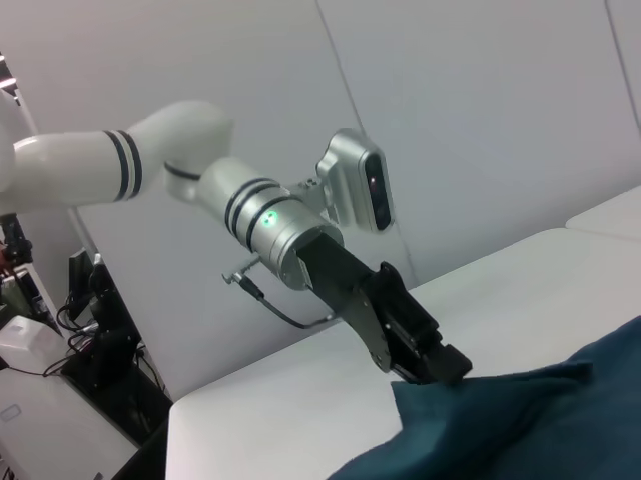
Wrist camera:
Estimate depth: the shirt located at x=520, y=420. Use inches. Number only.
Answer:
17.1
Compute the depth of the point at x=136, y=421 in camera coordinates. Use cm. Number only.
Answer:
179.4
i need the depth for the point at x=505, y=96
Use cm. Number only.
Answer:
89.7
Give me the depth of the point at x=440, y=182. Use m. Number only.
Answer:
0.899
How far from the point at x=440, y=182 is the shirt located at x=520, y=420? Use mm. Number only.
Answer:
513
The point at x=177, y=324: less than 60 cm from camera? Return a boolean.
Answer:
False
